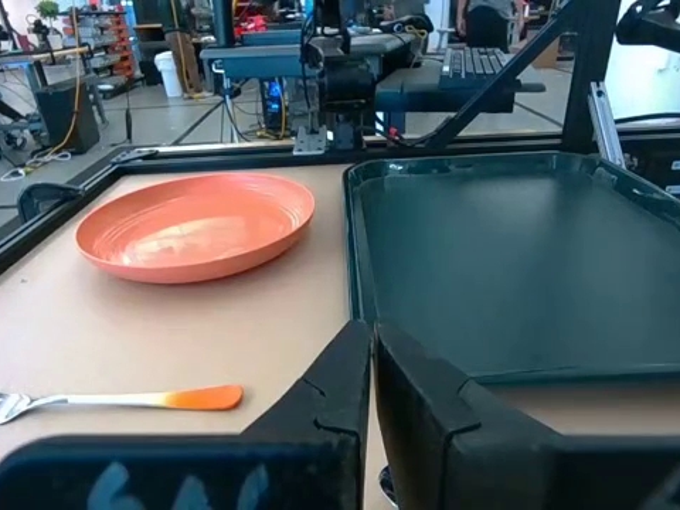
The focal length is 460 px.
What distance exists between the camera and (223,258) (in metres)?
0.399

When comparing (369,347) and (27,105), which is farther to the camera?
(27,105)

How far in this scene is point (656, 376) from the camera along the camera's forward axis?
28.6cm

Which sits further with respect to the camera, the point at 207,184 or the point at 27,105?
the point at 27,105

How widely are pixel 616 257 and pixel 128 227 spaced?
503mm

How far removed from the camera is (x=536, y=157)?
0.643m

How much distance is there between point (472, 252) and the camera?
0.444m

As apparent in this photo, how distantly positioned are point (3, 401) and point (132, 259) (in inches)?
7.11

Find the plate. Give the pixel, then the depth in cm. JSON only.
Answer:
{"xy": [199, 228], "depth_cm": 50.6}

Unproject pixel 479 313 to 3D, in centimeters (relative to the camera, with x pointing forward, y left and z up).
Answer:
(35.9, -10.8, -4.6)

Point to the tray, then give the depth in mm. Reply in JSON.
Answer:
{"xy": [551, 269], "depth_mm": 410}

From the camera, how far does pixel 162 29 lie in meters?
4.595

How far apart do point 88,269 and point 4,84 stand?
446.8 cm

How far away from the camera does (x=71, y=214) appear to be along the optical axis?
604 mm

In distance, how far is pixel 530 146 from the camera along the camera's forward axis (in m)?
0.713

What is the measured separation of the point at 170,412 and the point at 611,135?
0.644m

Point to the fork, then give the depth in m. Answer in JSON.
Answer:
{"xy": [71, 404], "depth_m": 0.298}

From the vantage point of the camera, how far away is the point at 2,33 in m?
3.448

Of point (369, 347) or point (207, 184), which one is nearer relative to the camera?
point (369, 347)

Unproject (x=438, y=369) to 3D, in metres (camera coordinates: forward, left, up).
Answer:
(0.078, -0.017, -0.019)
